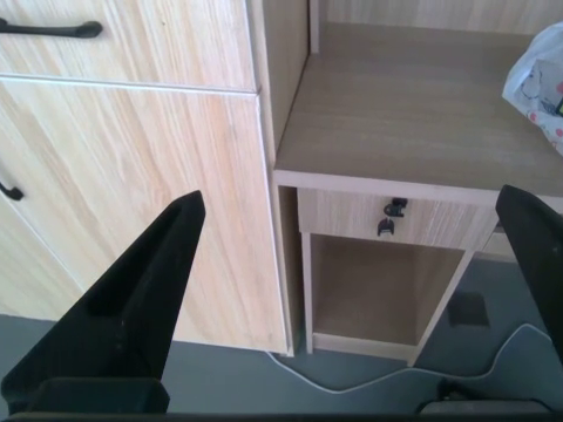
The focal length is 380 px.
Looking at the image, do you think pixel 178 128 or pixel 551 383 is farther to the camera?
pixel 551 383

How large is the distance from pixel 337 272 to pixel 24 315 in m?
0.93

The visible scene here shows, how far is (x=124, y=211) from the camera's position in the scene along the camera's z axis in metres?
0.66

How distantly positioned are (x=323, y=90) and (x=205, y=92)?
9.94 inches

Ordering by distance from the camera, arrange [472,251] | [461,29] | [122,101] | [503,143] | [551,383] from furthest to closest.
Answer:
[551,383]
[461,29]
[472,251]
[503,143]
[122,101]

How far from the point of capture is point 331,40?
2.461 feet

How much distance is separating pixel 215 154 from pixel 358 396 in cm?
79.5

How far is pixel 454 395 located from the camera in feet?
3.15

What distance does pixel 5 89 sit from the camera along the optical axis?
1.667 feet

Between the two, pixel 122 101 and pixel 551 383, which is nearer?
pixel 122 101

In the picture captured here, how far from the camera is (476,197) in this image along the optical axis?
481mm

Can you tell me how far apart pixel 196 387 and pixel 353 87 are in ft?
2.85

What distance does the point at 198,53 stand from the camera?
0.41 metres

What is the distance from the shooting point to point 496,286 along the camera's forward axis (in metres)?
1.13

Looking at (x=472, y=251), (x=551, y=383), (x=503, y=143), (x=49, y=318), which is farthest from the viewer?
(x=49, y=318)

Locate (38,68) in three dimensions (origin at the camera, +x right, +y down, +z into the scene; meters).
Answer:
(-0.283, -0.167, 0.473)

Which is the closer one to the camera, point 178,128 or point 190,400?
point 178,128

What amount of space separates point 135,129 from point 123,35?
0.12 metres

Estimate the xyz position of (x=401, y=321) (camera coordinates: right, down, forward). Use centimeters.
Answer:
(31.6, 29.2, 97.6)

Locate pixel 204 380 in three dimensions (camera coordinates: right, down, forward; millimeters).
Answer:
(-207, 464, 1055)

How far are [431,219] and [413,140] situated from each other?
0.12 m

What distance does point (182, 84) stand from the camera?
44.9 centimetres

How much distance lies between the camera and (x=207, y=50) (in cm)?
41.2
